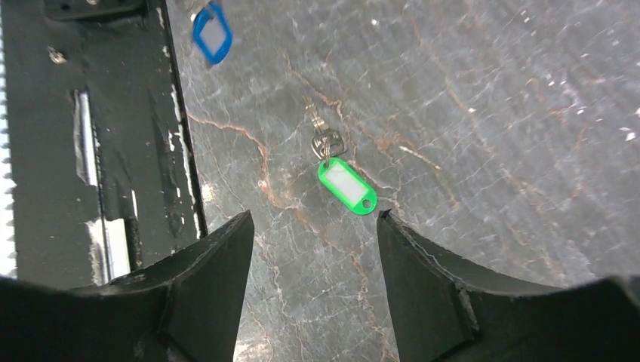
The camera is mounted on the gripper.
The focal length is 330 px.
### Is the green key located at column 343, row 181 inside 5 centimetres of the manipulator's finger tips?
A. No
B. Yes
A

